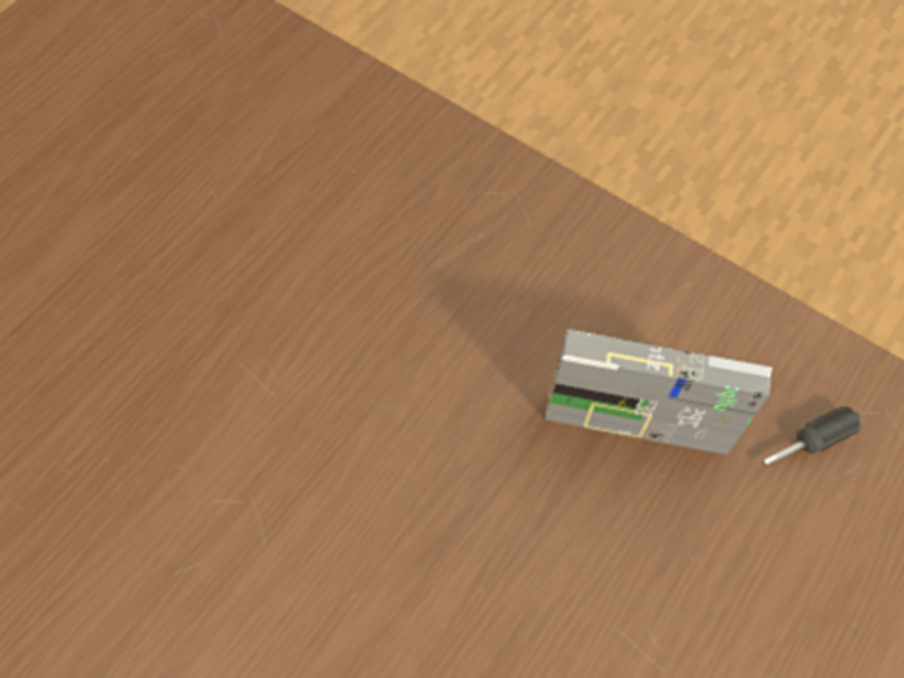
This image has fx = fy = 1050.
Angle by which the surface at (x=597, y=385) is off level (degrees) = 90
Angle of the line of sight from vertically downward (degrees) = 28
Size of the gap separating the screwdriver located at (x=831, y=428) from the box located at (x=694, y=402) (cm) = 2.3
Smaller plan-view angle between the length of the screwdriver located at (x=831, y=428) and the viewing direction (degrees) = 58
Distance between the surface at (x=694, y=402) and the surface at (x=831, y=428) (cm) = 12.4
